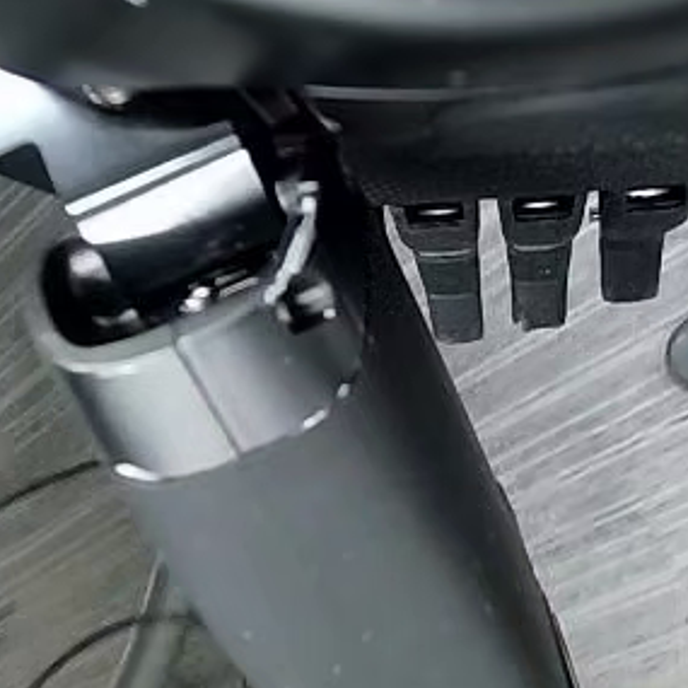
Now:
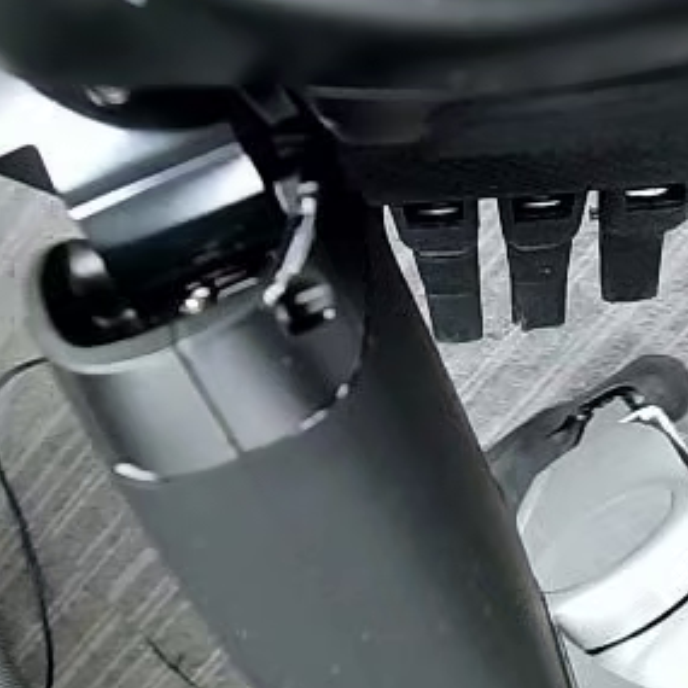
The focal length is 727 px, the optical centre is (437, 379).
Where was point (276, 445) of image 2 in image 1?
moved
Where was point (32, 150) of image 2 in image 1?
on the gripper
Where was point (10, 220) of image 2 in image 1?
out of view
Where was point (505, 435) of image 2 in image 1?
out of view
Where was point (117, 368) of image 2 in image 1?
on the gripper
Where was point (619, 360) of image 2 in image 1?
out of view
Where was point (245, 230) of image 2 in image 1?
on the gripper
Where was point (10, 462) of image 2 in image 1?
hidden
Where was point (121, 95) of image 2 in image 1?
on the gripper
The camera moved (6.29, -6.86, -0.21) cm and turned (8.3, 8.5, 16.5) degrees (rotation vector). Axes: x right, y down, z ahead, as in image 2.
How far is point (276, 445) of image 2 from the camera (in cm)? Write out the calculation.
Match in image 1: it moved, so can't triangulate
Depth by eye ≈ 6.5 cm
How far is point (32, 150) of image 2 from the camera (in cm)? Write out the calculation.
Match in image 1: it moves with the camera, so can't triangulate
Depth by eye ≈ 6.1 cm
